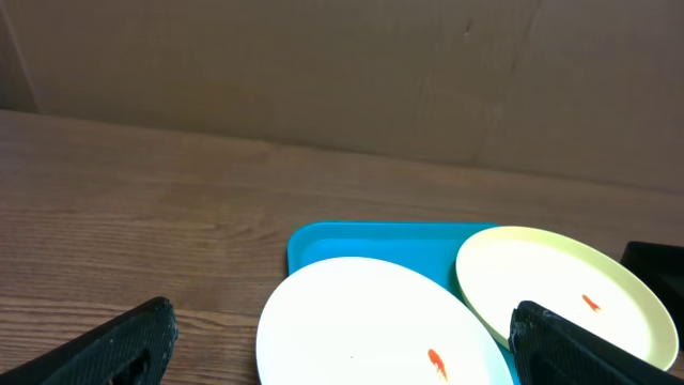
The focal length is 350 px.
> What's the range from the camera to the spot at (317,62)?
21.4 in
> Find how much deeper the spot at (289,31) is than the spot at (124,303) in this image.
9.5 in
> How far does the camera sit from the spot at (375,139)?
24.2 in
> how far away is the spot at (610,359) from the camera in this shot
2.5 in
> The spot at (378,241) — depth?
15.7 in
> How far does the spot at (124,303) sit from the spot at (375,139)?
17.7 in
> Tell me how far it is between the spot at (519,22) and the spot at (378,241).
15.9 in
> Where along the depth axis is the spot at (519,22), counting from the camera?
20.5 in
